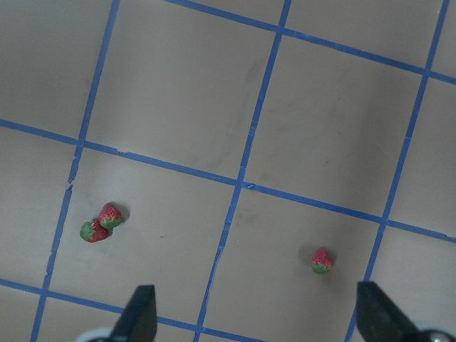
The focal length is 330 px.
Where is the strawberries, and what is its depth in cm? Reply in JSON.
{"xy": [322, 260], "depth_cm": 49.6}
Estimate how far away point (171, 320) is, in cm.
51.7
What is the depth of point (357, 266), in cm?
52.5
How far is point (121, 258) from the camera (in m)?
0.507
